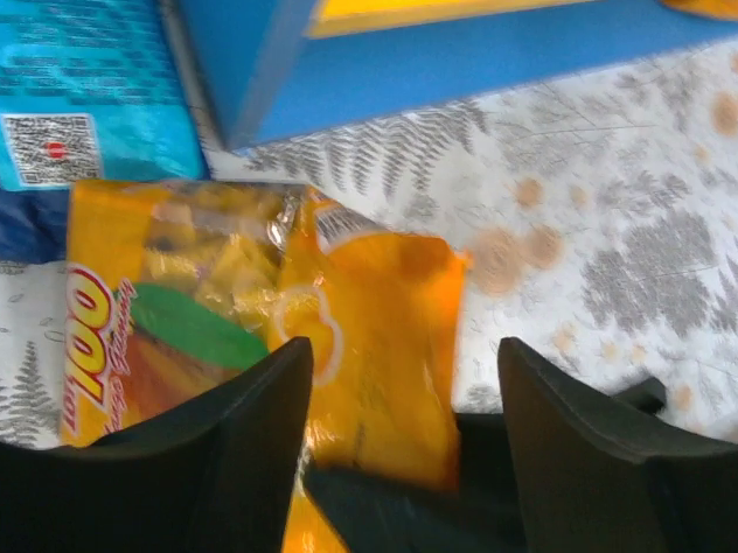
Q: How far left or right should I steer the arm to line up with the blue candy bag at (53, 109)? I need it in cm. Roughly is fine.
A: left: 14
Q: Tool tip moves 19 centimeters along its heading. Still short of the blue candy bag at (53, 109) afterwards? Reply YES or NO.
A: NO
